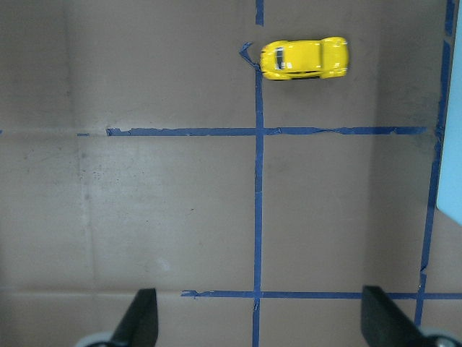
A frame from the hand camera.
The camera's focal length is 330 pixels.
(1) Which way, up or down in the wrist camera picture, should the jaws move so they point straight at the yellow beetle car?
Solution: up
(2) Left of the end effector or right of it, where's the yellow beetle car?
Solution: right
(3) Along the gripper's pointing direction, would the yellow beetle car lie beyond a 51cm advance? Return a boolean.
Solution: false
